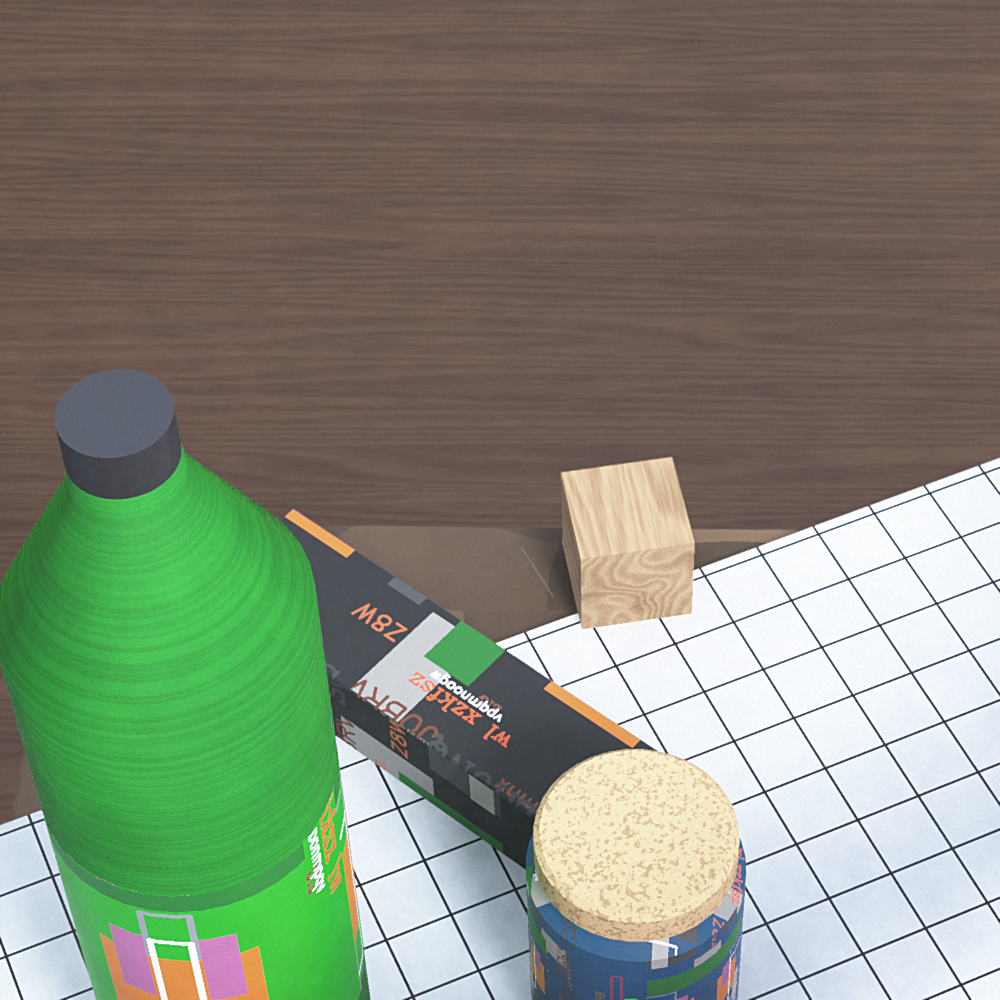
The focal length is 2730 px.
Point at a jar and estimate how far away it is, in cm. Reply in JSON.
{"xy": [635, 883], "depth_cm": 83.1}
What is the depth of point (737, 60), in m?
2.532
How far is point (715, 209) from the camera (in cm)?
240.5
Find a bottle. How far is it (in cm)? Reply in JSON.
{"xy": [179, 719], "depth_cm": 71.5}
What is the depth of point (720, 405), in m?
2.256
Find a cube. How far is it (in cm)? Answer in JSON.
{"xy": [627, 543], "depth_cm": 99.8}
